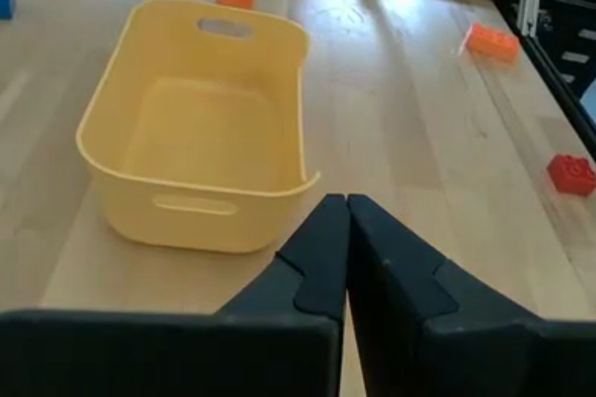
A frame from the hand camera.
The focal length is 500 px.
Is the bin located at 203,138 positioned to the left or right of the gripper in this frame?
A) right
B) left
B
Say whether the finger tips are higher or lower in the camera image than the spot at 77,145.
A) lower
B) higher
A
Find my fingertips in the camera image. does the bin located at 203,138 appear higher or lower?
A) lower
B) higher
B
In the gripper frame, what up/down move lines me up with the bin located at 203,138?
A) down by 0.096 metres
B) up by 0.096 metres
A
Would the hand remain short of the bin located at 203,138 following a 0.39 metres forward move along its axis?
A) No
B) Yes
A
